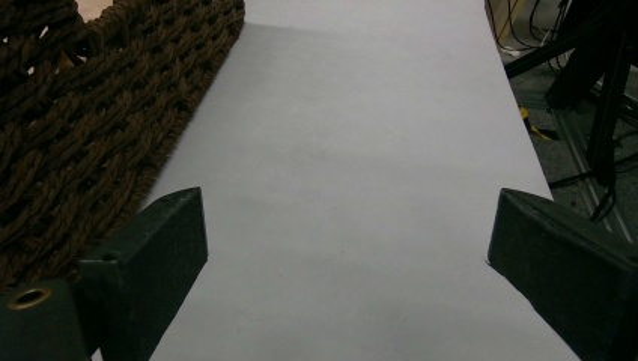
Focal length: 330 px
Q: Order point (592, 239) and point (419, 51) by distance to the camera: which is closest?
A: point (592, 239)
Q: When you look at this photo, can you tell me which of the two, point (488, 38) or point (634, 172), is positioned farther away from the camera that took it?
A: point (634, 172)
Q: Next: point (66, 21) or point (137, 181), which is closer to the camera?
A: point (66, 21)
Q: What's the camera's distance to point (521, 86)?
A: 139.1 centimeters
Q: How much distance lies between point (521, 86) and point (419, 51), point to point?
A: 138.8 centimeters
